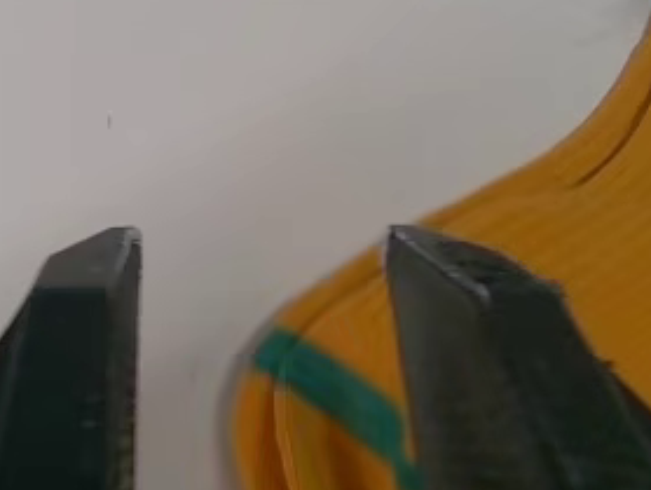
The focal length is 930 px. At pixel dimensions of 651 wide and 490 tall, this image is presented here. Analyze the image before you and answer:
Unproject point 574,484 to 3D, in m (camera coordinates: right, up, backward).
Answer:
(0.016, -0.016, -0.065)

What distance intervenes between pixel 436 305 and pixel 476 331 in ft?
0.033

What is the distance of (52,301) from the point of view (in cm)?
7.5

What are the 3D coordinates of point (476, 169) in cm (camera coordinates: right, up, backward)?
(3.3, 1.7, -20.9)

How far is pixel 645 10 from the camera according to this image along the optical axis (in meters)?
0.257

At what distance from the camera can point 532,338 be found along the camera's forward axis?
0.076 m

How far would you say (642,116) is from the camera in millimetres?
231

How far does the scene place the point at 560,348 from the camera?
7.5 cm

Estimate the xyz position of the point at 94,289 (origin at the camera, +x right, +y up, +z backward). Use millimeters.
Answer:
(-19, -4, -77)

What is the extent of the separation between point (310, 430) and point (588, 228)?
0.083 metres

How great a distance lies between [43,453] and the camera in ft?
0.208

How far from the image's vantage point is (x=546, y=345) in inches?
2.95

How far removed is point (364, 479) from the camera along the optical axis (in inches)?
6.18

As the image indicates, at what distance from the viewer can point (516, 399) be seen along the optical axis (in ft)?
0.231
